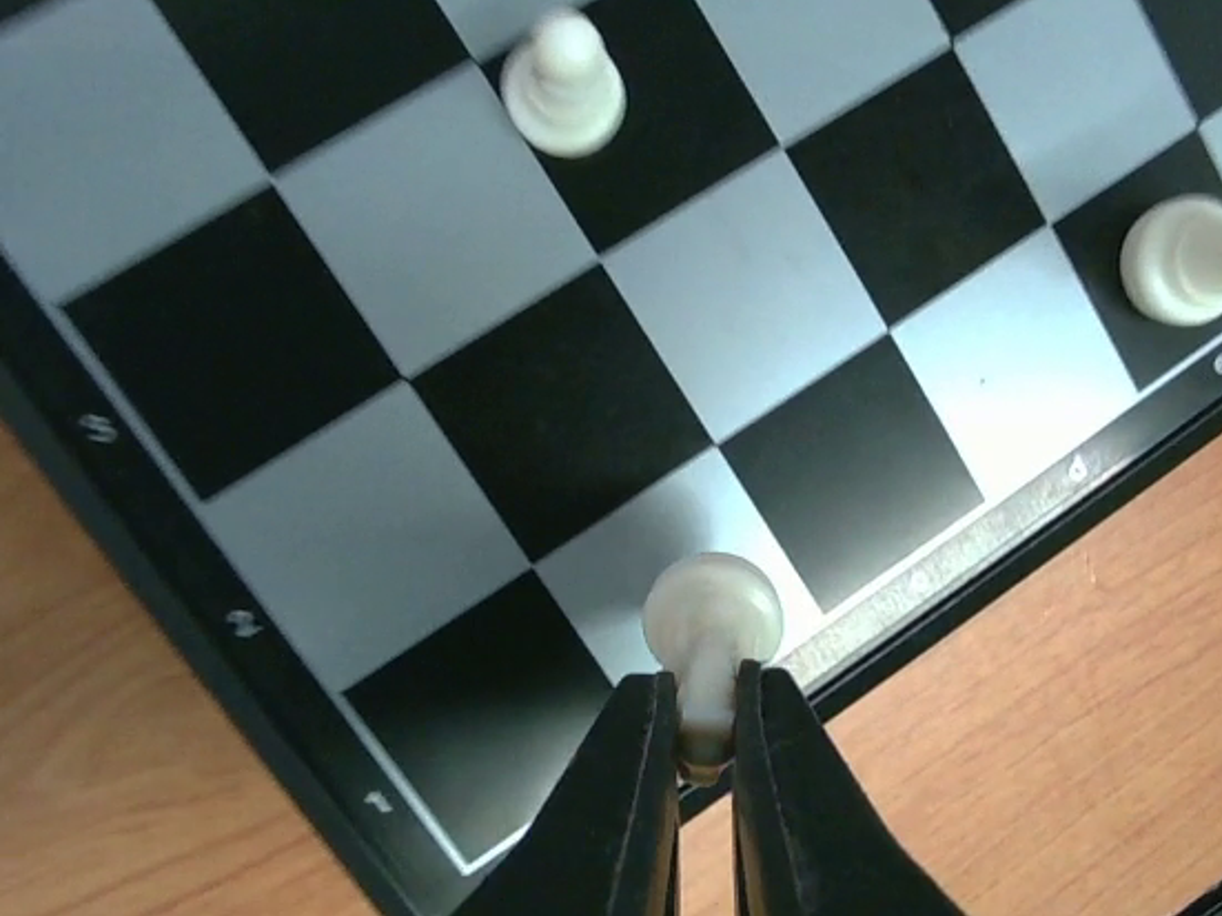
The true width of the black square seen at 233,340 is 1.2 inches.
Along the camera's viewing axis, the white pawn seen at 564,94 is 4.3 inches out.
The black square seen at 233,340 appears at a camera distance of 4.5 inches.
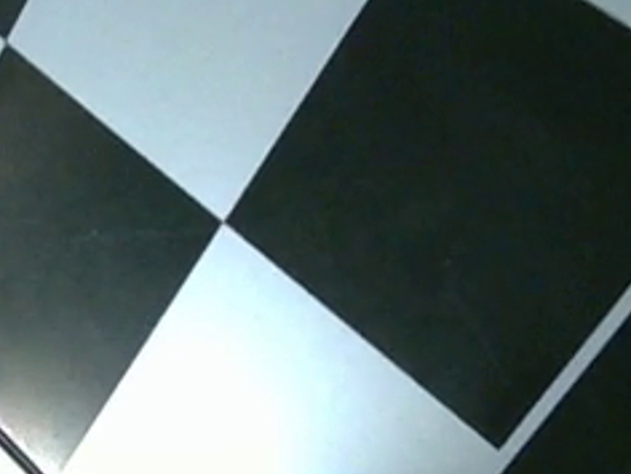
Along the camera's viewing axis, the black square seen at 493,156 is 3.5 inches out.
